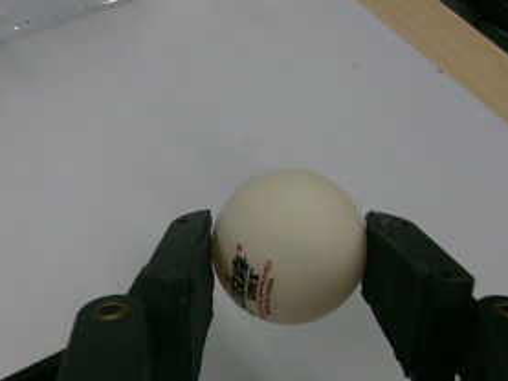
The photo places the ping-pong ball at (290,242) at a depth of 3.2in.
The ping-pong ball at (290,242) is roughly 1.4in across.
